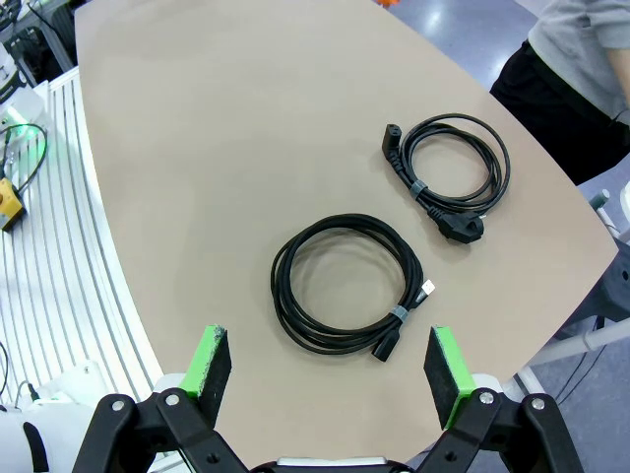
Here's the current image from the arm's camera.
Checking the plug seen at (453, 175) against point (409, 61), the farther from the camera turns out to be point (409, 61).
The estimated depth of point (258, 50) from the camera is 53.4 centimetres.
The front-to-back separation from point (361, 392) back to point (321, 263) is 5.6 centimetres.
